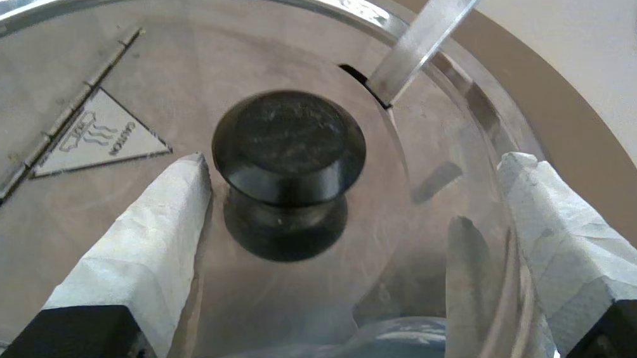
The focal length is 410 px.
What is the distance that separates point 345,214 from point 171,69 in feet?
0.318

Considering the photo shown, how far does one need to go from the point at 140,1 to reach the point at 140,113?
71mm

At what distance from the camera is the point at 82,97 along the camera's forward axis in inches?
6.25

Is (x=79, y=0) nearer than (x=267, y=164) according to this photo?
No

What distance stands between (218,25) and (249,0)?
0.023 m

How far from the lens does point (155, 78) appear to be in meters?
0.170

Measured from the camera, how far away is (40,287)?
11.8 cm

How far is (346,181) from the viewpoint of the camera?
12.1cm

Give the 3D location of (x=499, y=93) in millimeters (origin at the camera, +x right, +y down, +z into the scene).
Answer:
(76, -36, 174)

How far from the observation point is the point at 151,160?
0.477 feet

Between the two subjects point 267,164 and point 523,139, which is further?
point 523,139

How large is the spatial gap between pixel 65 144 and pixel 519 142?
0.550 feet

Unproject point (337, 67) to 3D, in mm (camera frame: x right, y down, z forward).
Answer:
(9, -50, 187)

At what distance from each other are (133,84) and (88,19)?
0.157ft

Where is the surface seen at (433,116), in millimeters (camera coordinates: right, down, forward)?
(48, -26, 172)

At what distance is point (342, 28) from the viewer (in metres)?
0.202

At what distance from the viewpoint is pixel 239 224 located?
0.444ft

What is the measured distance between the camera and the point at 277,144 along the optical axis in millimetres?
121

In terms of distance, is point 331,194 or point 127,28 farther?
point 127,28

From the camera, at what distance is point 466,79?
0.589 ft

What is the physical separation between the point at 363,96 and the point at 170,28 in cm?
9.3
